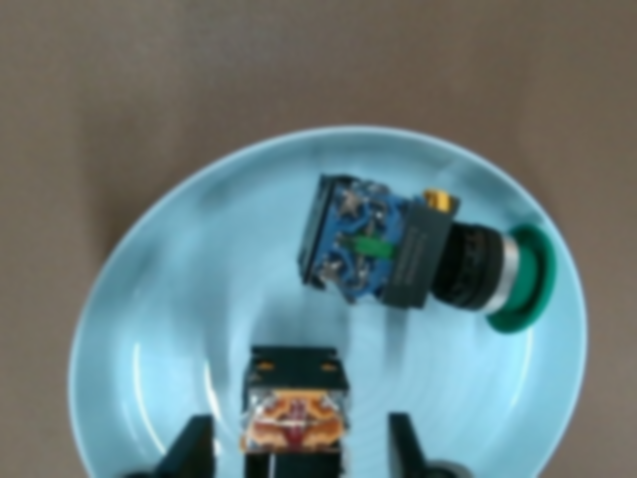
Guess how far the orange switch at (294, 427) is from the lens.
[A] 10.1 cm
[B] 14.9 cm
B

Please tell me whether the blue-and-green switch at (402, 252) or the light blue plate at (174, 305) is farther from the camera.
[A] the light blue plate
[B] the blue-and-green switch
A

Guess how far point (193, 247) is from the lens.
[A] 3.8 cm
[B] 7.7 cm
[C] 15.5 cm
C

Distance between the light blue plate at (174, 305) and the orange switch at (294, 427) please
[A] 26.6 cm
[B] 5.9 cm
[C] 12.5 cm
B

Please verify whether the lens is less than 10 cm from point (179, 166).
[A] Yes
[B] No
B

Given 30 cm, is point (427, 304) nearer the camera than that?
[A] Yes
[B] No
A

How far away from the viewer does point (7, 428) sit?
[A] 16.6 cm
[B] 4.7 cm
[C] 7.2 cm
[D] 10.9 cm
A

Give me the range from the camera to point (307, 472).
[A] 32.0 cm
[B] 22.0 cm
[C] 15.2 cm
C

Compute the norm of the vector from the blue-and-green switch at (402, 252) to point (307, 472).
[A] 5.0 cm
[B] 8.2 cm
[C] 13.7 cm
B

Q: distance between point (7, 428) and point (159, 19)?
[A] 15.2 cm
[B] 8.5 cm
A

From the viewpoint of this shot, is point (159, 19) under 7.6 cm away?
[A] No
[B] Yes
A

